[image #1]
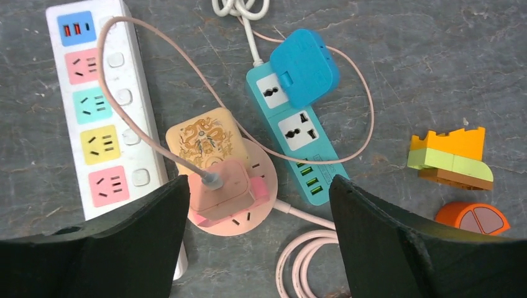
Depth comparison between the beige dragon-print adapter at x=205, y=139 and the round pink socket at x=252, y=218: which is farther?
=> The round pink socket.
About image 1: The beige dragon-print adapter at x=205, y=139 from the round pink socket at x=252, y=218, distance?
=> About 0.096 m.
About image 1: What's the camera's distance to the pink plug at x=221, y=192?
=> About 0.173 m.
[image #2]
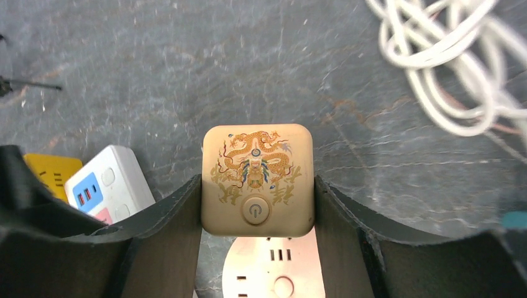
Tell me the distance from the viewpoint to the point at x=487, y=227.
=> About 0.181 m.
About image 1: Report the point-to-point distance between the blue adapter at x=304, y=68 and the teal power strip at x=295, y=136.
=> About 0.068 m.
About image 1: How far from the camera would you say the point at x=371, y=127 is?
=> About 0.304 m.
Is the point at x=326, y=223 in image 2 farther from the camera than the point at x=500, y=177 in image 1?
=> No.
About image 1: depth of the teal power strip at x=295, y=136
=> About 0.276 m.
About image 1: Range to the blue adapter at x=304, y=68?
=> About 0.250 m.
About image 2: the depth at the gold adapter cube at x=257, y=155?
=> About 0.131 m.
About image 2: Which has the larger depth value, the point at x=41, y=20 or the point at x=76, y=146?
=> The point at x=41, y=20.
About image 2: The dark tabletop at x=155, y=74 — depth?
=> About 0.304 m.
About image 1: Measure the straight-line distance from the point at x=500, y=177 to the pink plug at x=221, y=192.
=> About 0.346 m.
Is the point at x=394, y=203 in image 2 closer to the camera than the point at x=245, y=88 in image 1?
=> Yes.
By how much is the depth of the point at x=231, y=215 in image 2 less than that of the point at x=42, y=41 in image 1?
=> 0.173 m.
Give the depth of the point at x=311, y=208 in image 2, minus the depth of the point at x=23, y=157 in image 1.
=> -0.156 m.
